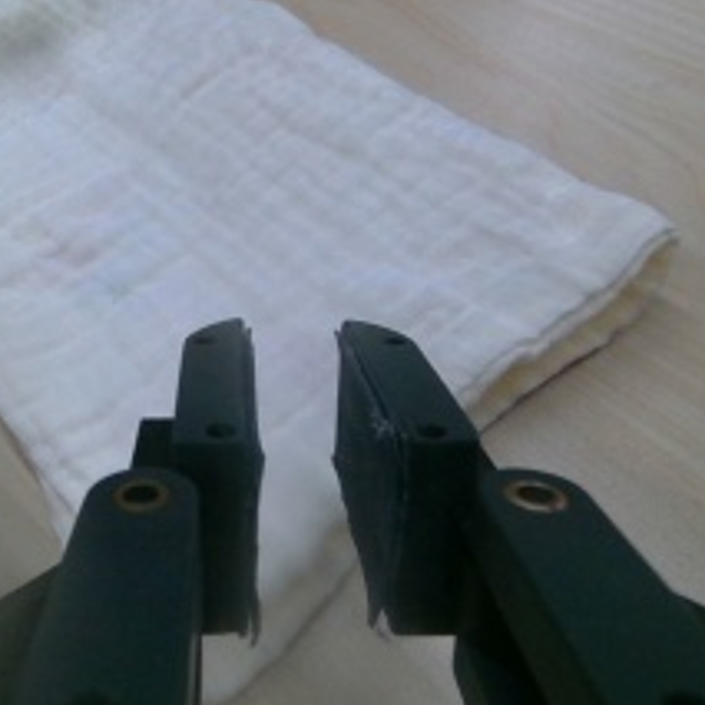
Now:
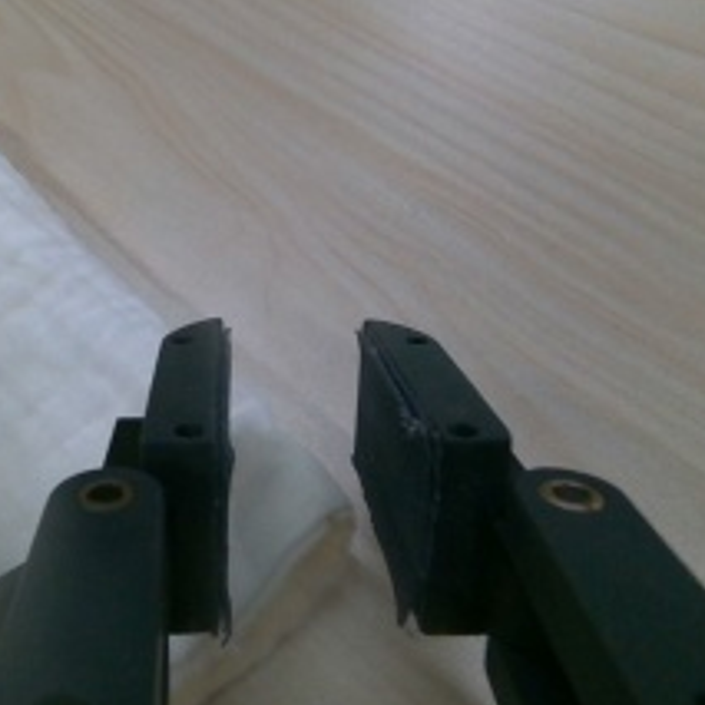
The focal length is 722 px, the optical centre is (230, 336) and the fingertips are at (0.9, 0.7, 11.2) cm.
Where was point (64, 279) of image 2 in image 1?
[419, 107]
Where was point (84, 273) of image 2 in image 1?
[431, 105]
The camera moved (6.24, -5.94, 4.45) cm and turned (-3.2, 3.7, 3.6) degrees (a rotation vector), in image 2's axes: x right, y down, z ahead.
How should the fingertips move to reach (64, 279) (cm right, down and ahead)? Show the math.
Same point in image 1: (419, 107)
Lens distortion: small
Corrected for the turn = (419, 107) rotated by (3.2, -3.7, -3.6) degrees = (357, 55)
Disparity in x = 357 - 64 = 293 px
Pixels from centre = 357 - 230 = 127 px
Depth = (focal length · move right - pixels from centre · move ahead) / disparity = (722 · 6.24 - 127 · 4.45) / 293 = (4505.28 - 565.15) / 293 = 3940.13 / 293 = 13.4 cm
Right of the camera = (x - centre x) · depth / focal length = (64 - 230) · 13.4 / 722 = -3.1 cm
Down from the camera = (y - centre y) · depth / focal length = (279 - 336) · 13.4 / 722 = -1.1 cm
From the fingertips = (right, down, depth) - fingertips = (-3.1, -1.1, 13.4) - (0.9, 0.7, 11.2) = (-4.0, -1.8, 2.2) cm
Between the fingers? no
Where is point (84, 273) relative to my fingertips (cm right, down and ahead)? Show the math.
Same point in image 1: (431, 105)
Lens distortion: small
Corrected for the turn = (431, 105) rotated by (3.2, -3.7, -3.6) degrees = (369, 53)
Disparity in x = 369 - 84 = 285 px
Pixels from centre = 369 - 230 = 139 px
Depth = (focal length · move right - pixels from centre · move ahead) / disparity = (722 · 6.24 - 139 · 4.45) / 285 = (4505.28 - 618.55) / 285 = 3886.73 / 285 = 13.6 cm
Right of the camera = (x - centre x) · depth / focal length = (84 - 230) · 13.6 / 722 = -2.8 cm
Down from the camera = (y - centre y) · depth / focal length = (273 - 336) · 13.6 / 722 = -1.2 cm
From the fingertips = (right, down, depth) - fingertips = (-2.8, -1.2, 13.6) - (0.9, 0.7, 11.2) = (-3.7, -1.9, 2.4) cm
Between the fingers? no
